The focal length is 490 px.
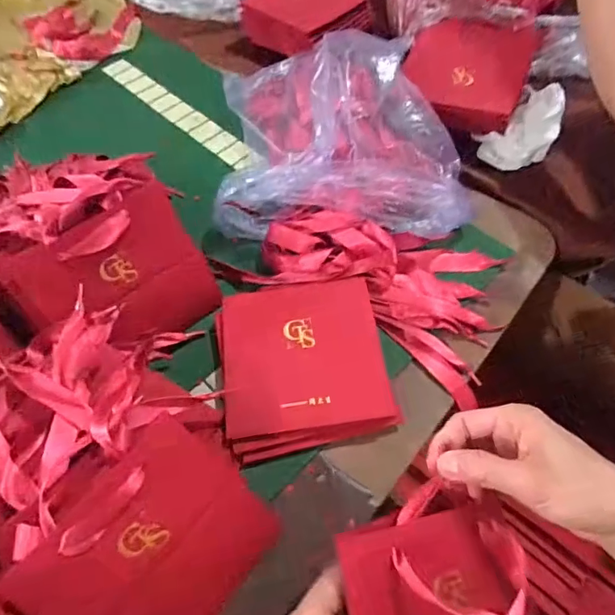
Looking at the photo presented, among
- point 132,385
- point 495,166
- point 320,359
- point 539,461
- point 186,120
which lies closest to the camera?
point 539,461

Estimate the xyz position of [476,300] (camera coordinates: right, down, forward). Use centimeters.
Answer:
(16.9, -0.7, 48.5)

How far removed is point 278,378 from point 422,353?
0.138m

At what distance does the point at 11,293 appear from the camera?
1.331 ft

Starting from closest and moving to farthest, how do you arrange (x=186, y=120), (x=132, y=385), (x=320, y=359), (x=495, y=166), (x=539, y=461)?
(x=539, y=461), (x=132, y=385), (x=320, y=359), (x=495, y=166), (x=186, y=120)

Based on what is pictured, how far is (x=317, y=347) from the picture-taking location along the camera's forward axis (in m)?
0.435

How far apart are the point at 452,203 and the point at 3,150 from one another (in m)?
0.573

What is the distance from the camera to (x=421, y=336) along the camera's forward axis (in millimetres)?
460

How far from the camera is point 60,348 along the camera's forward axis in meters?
0.376

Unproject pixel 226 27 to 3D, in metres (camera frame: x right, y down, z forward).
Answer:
(-0.123, -0.423, 0.735)

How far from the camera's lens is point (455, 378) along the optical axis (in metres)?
0.446

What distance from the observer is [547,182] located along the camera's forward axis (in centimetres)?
56.8

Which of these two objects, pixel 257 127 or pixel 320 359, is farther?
pixel 257 127

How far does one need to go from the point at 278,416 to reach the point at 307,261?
6.24 inches

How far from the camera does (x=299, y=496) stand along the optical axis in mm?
399

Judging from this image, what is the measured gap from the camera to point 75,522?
30.0 centimetres

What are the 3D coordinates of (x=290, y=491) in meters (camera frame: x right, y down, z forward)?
(-0.014, 0.151, 0.398)

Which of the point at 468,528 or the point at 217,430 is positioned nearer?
the point at 468,528

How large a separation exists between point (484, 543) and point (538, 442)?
79 mm

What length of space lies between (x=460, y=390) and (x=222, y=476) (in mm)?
223

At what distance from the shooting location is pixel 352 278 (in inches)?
18.40

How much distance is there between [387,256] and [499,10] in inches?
16.66

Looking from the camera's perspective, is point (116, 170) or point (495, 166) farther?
point (495, 166)
